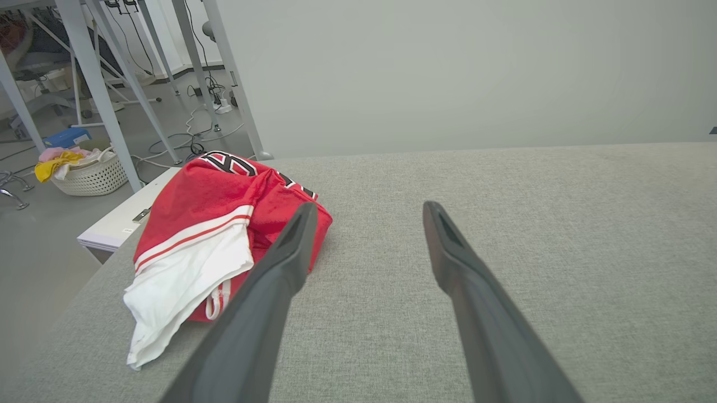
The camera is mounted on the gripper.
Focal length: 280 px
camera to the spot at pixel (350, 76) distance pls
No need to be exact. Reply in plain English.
61 centimetres from the camera.
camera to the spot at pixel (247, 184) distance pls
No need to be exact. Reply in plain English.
27 centimetres from the camera.
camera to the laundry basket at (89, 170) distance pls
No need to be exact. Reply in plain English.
102 centimetres from the camera.
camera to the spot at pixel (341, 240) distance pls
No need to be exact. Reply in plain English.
30 centimetres from the camera.
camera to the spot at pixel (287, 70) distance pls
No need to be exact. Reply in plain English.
61 centimetres from the camera.
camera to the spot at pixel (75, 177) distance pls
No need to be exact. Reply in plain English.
101 centimetres from the camera.
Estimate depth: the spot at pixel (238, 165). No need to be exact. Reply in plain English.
28 centimetres, roughly.
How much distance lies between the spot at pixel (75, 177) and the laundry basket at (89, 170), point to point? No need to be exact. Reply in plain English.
My estimate is 5 centimetres.
